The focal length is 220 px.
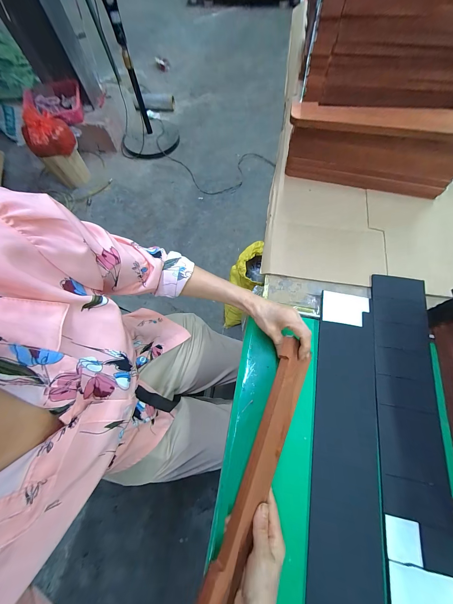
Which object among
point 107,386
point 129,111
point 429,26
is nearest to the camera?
point 107,386

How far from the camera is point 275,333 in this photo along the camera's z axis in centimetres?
36.3

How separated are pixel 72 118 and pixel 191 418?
78.94 inches

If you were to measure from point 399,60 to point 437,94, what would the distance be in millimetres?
102

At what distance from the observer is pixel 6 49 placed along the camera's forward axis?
1.50 metres

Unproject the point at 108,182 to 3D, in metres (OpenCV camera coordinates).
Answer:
(-0.860, -0.871, 1.612)

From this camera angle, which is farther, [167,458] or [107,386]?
[167,458]

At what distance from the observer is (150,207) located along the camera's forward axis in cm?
147.2

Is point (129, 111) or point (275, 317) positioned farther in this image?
point (129, 111)

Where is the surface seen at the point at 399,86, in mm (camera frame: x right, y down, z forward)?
(334, -416, 427)

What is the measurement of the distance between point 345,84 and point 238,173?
4.022 ft

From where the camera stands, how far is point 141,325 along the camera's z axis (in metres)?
0.50

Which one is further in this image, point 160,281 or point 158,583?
point 158,583

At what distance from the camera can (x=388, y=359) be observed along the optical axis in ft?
1.30

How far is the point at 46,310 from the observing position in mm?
190

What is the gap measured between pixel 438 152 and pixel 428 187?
0.250 ft

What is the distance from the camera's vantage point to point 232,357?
584mm

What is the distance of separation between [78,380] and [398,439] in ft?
1.51

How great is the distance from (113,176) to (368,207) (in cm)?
173.0

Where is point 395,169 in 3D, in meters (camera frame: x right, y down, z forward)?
(0.369, -0.290, 0.484)

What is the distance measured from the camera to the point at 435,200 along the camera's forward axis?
50.7 cm

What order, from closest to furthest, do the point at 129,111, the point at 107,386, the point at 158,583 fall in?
the point at 107,386, the point at 158,583, the point at 129,111

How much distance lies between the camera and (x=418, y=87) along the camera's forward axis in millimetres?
423
